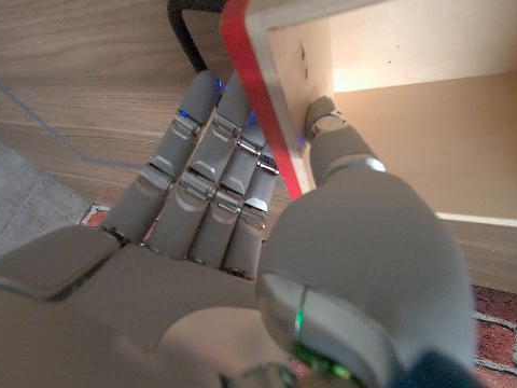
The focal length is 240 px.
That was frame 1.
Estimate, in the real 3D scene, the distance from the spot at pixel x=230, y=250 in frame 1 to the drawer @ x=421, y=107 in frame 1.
Somewhere around 14.7 cm.
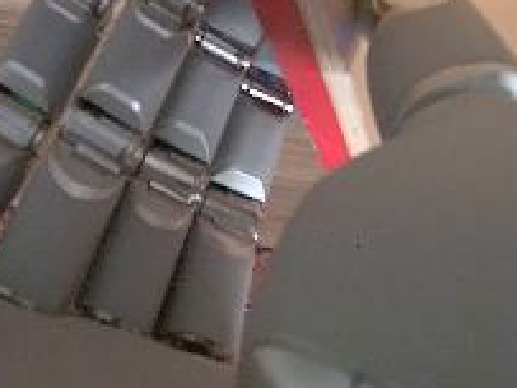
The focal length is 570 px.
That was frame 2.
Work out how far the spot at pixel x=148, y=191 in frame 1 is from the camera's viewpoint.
It's 9.9 cm away.
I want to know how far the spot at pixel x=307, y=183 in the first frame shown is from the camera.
Depth: 12.6 cm.
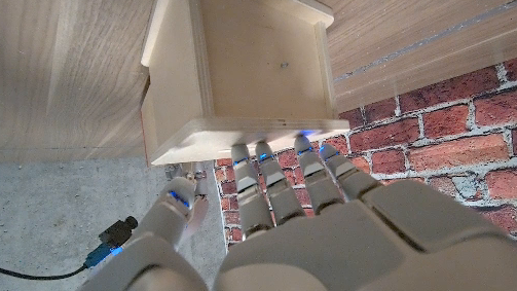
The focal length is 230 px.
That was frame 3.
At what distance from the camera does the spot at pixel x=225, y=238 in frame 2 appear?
I'd estimate 12.1 cm.
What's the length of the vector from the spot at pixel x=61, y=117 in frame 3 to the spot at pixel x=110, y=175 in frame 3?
Roughly 55.7 cm in a straight line.
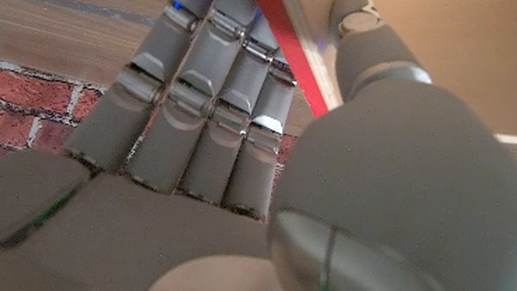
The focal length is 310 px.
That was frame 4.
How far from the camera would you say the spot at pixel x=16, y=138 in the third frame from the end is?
Around 9.8 cm.
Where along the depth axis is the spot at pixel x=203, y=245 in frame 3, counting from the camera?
Around 110.1 cm.
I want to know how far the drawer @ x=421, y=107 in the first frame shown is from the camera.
Around 16.7 cm.
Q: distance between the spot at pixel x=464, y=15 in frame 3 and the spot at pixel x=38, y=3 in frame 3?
Approximately 39.6 cm.
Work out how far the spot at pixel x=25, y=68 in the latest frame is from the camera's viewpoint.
That's 57.1 cm.
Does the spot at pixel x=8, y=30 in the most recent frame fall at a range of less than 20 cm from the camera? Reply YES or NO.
NO.
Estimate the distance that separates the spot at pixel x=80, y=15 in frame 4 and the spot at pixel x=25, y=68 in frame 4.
roughly 33.7 cm
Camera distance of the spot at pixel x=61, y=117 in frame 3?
The camera is 44.1 cm from the spot at pixel x=61, y=117 in frame 3.
